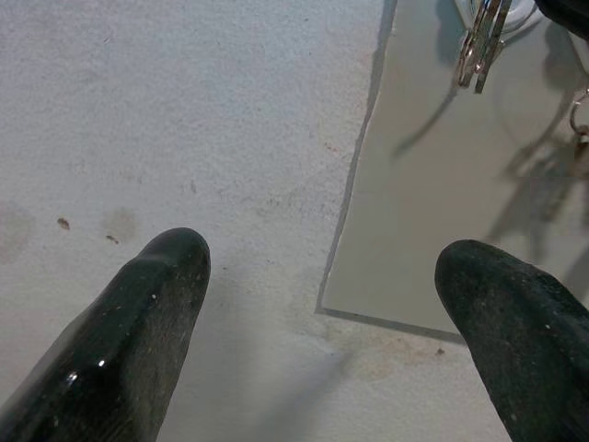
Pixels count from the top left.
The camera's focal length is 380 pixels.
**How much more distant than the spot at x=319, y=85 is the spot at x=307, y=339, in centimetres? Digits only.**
6.0

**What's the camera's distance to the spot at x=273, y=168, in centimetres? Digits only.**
22.6

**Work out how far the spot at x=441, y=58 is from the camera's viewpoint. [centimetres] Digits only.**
19.6

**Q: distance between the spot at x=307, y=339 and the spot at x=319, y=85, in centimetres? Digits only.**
17.1

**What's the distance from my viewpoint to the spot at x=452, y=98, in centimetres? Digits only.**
20.3

